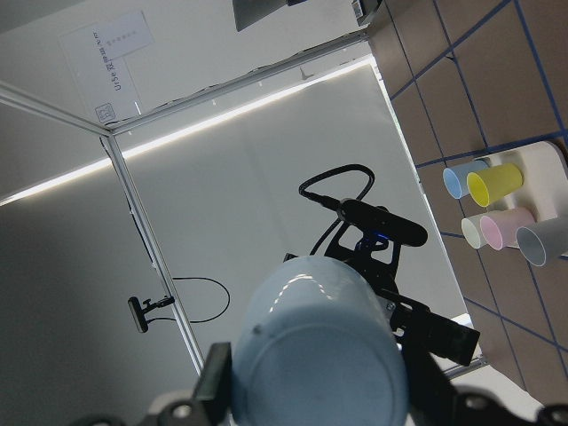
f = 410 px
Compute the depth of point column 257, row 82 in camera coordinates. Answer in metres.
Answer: about 1.464 metres
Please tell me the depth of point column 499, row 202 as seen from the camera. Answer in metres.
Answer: about 0.953 metres
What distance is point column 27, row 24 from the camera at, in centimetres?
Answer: about 260.3 centimetres
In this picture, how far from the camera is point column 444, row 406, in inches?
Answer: about 4.3 inches
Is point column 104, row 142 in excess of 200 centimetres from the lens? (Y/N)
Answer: N
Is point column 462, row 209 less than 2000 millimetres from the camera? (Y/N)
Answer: Y
